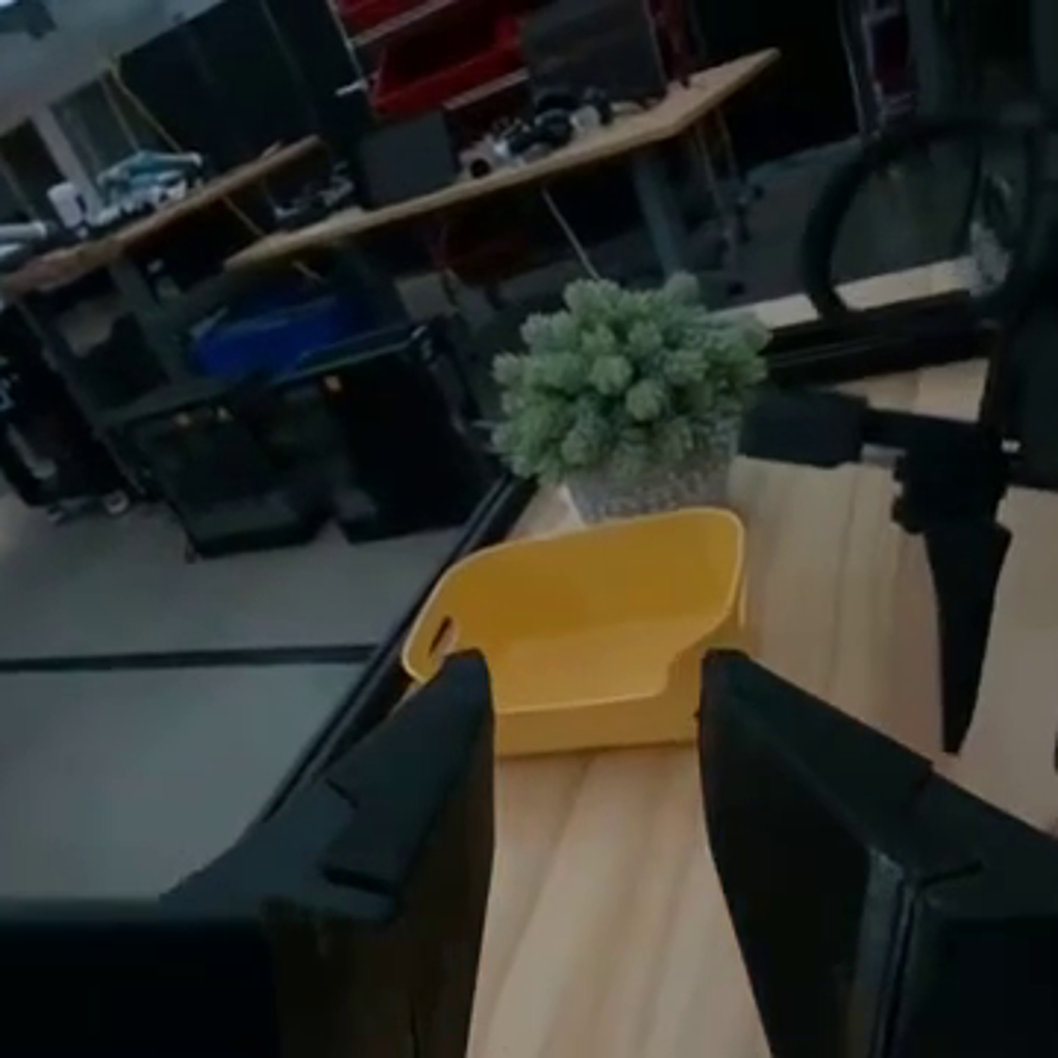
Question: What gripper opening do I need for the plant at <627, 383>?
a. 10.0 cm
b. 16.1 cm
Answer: a

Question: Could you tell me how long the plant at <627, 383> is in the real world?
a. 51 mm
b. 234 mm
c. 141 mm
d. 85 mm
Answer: c

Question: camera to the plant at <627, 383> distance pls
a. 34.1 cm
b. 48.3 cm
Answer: b

